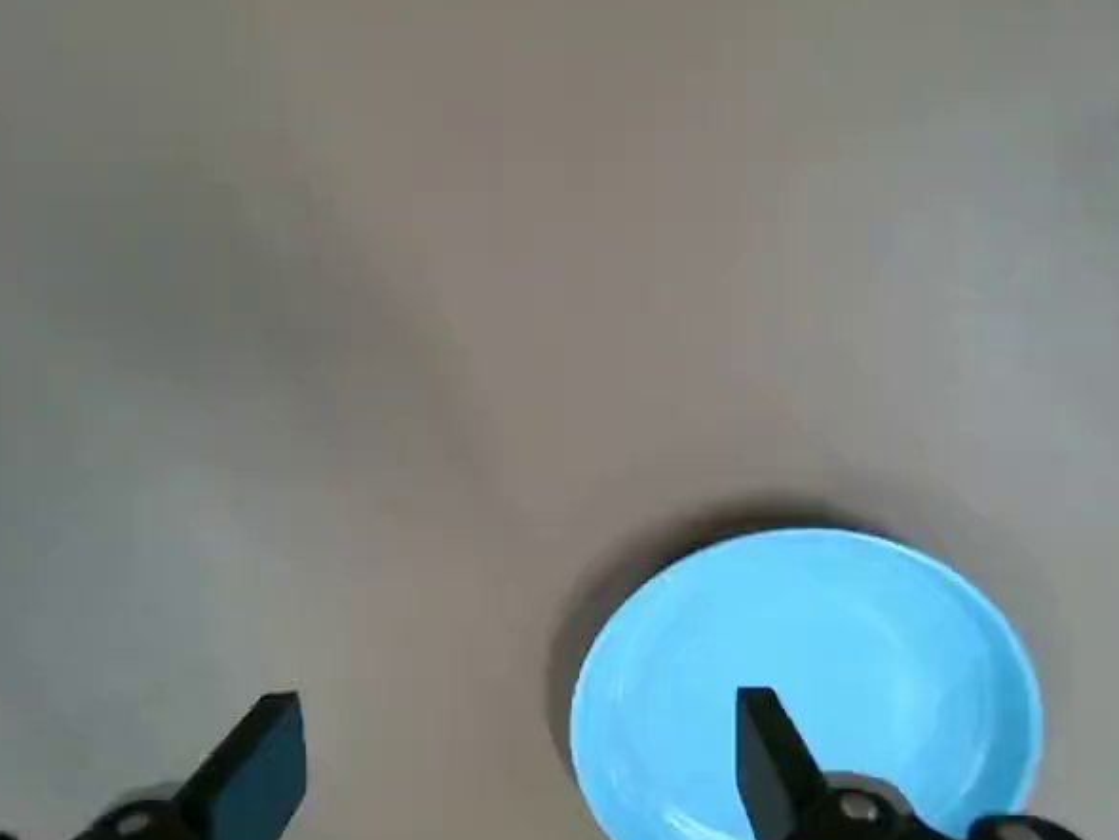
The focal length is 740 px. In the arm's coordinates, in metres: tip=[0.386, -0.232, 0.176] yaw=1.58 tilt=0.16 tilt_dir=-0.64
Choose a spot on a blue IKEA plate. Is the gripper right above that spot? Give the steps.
Blue IKEA plate: at (903, 681)
Where the gripper would land: (586, 469)
Offset right in the image ~ 0.143 m
Offset up in the image ~ -0.096 m
Image right, in the arm's axes = (cos(yaw), sin(yaw)) = (cos(1.58), sin(1.58)) = (-0.009, 1.000)
Image up, in the arm's axes = (-sin(yaw), cos(yaw)) = (-1.000, -0.009)
Move = offset right * image right + offset up * image up = 0.143 * (-0.009, 1.000) + (-0.096) * (-1.000, -0.009) = (0.095, 0.144) m
New position = tip + move = (0.386, -0.232) + (0.095, 0.144) = (0.481, -0.088) m
Length of the move = sqrt(0.095**2 + 0.144**2) = 0.173 m
Lined up (within 0.02 m)? 0.173 >= 0.02, so no
